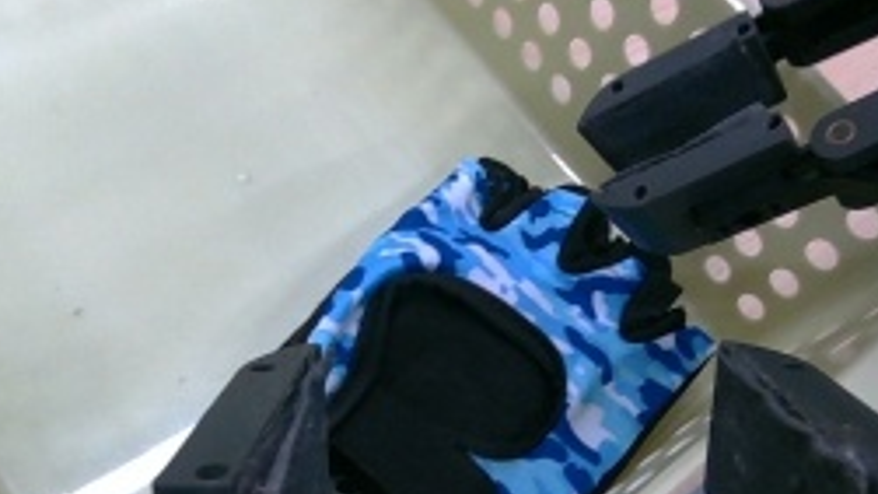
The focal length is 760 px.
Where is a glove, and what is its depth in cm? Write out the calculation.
Location: (515, 352)
Edges: (355, 270), (601, 489)
Size in the image = √((601 − 355)² + (489 − 270)²) = 329 px
Real size ≈ 8.1 cm
Depth = focal length × real size / size in the image = 760 × 8.1 / 329 = 18.7 cm
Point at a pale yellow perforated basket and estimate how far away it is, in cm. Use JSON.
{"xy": [82, 131], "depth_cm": 22.2}
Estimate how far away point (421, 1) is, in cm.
26.9
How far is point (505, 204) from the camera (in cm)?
22.1
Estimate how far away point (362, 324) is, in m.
0.181
